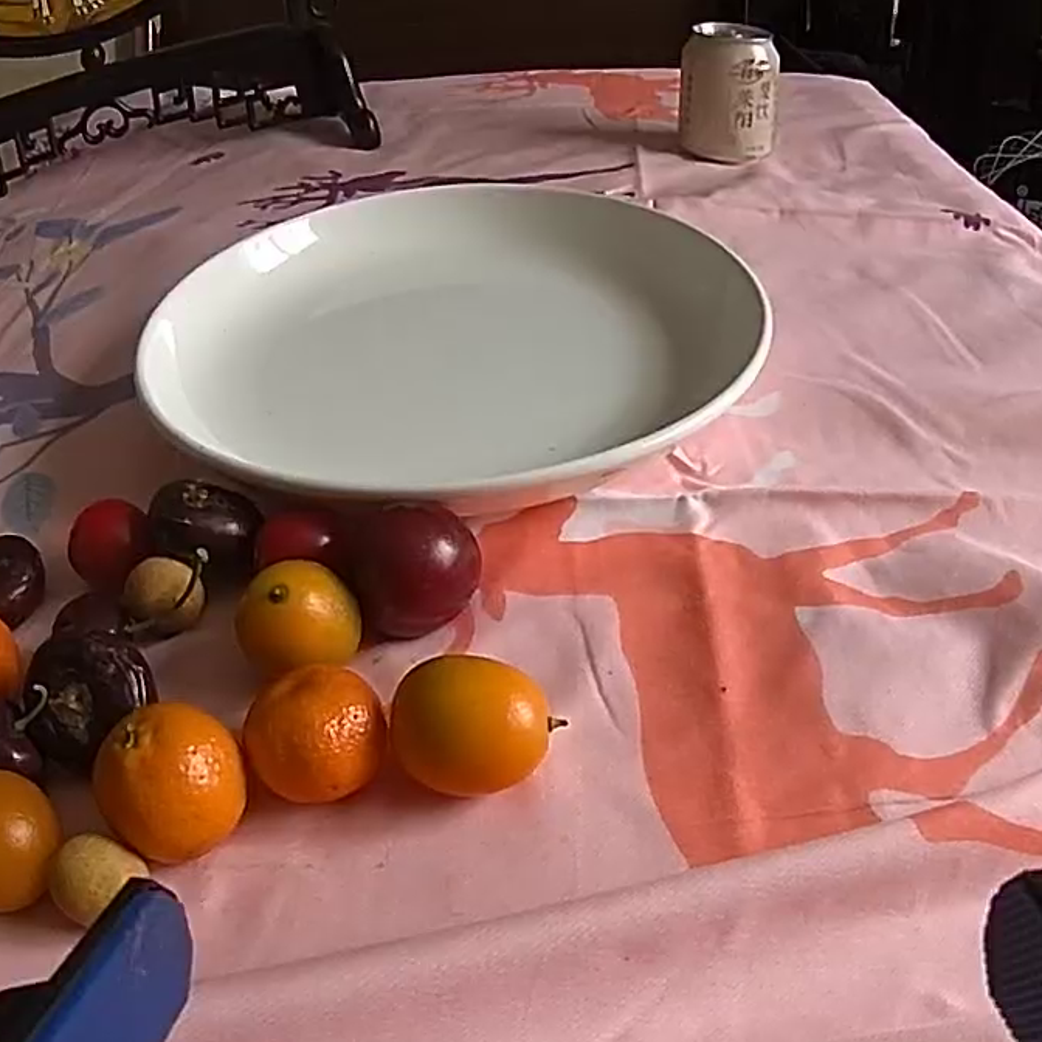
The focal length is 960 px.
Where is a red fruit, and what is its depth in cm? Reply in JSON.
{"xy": [413, 562], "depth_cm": 26.8}
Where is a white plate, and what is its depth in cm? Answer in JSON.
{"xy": [490, 352], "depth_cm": 38.8}
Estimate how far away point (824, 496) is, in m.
0.33
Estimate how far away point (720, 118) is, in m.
0.56
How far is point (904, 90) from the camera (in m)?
1.14
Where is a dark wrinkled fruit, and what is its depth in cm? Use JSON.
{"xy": [93, 673], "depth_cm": 23.9}
